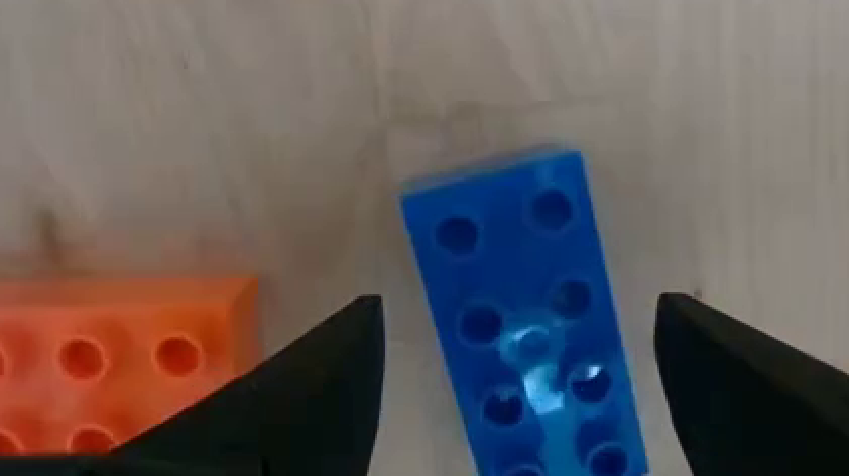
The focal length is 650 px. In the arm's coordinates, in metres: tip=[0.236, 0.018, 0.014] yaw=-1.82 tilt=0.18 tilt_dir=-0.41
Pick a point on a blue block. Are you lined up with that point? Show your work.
Blue block: at (531, 337)
Going straight down, the gripper lands at: (512, 312)
Offset right in the picture ~ 0.003 m
Offset up in the picture ~ -0.005 m
Picture right, in the arm's axes = (cos(yaw), sin(yaw)) = (cos(-1.82), sin(-1.82)) = (-0.247, -0.969)
Picture up, in the arm's axes = (-sin(yaw), cos(yaw)) = (0.969, -0.247)
Move = offset right * picture right + offset up * picture up = 0.003 * (-0.247, -0.969) + (-0.005) * (0.969, -0.247) = (-0.006, -0.002) m
Target = tip + move = (0.236, 0.018) + (-0.006, -0.002) = (0.230, 0.016) m
Length of the move = sqrt((-0.006)**2 + (-0.002)**2) = 0.006 m
Lined up (within 0.02 m)? 0.006 < 0.02, so yes
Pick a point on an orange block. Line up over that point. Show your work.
Orange block: at (59, 355)
Going straight down, the gripper lands at: (512, 312)
Offset right in the picture ~ -0.075 m
Offset up in the picture ~ -0.005 m
Picture right, in the arm's axes = (cos(yaw), sin(yaw)) = (cos(-1.82), sin(-1.82)) = (-0.247, -0.969)
Picture up, in the arm's axes = (-sin(yaw), cos(yaw)) = (0.969, -0.247)
Move = offset right * picture right + offset up * picture up = -0.075 * (-0.247, -0.969) + (-0.005) * (0.969, -0.247) = (0.014, 0.074) m
Target = tip + move = (0.236, 0.018) + (0.014, 0.074) = (0.250, 0.092) m
Length of the move = sqrt(0.014**2 + 0.074**2) = 0.075 m
Lined up before the move (within 0.02 m)? 0.075 >= 0.02, so no
